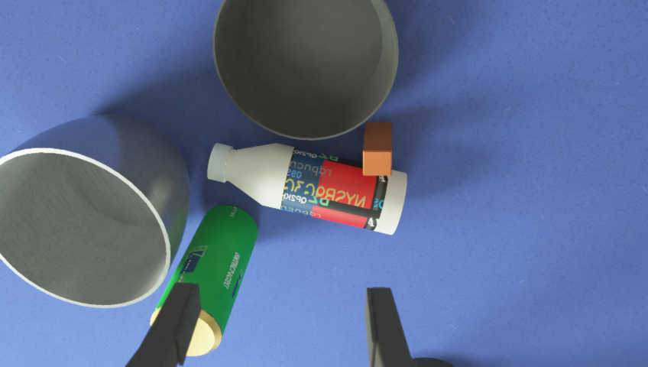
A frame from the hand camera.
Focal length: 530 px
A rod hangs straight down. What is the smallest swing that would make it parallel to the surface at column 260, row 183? Roughly 66 deg.
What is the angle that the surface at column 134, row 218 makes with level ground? Roughly 0 deg.
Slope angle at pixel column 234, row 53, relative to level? Roughly 62 deg.
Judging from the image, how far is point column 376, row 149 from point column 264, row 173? Roughly 3 inches.
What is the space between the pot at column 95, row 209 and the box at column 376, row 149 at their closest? Roughly 6 inches.
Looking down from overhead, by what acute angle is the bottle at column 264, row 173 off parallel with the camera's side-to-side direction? Roughly 12 deg.
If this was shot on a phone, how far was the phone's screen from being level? Roughly 32 deg.
